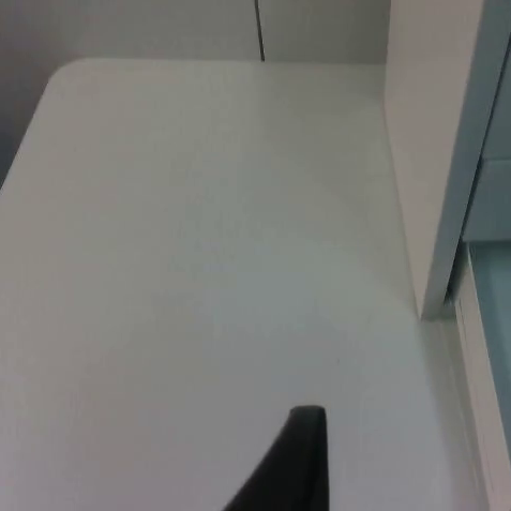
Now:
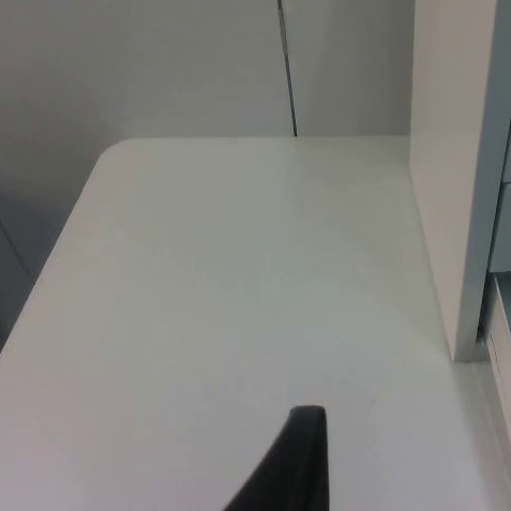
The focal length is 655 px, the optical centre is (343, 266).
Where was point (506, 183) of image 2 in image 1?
[485, 159]
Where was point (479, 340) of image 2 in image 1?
[447, 300]
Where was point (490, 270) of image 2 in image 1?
[462, 239]
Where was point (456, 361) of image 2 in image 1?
[423, 319]
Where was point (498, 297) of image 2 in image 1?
[469, 264]
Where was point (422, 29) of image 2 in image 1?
out of view
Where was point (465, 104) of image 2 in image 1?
[447, 71]
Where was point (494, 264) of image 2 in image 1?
[467, 233]
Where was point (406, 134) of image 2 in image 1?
[381, 64]
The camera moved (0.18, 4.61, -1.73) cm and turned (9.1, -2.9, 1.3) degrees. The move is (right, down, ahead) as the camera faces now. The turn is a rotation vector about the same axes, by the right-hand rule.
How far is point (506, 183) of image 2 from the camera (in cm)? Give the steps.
Match in image 1: (485, 159)
Lens distortion: small
Without the rotation = (485, 159) rotated by (-9.1, 2.9, -1.3) degrees = (517, 260)
Shift in y = 260 - 183 = 77 px
Pixels from centre = 260 - 266 = -6 px
Depth = (focal length * move down - pixels from centre * move ahead) / shift = (655 * 4.61 - (-6) * (-1.73)) / 77 = (3019.55 - 10.38) / 77 = 3009.17 / 77 = 39.1 cm
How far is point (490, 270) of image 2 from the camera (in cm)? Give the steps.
Match in image 1: (462, 239)
Lens distortion: small
Without the rotation = (462, 239) rotated by (-9.1, 2.9, -1.3) degrees = (498, 341)
Shift in y = 341 - 270 = 71 px
Pixels from centre = 341 - 266 = 75 px
Depth = (focal length * move down - pixels from centre * move ahead) / shift = (655 * 4.61 - 75 * (-1.73)) / 71 = (3019.55 - (-129.75)) / 71 = 3149.3 / 71 = 44.4 cm
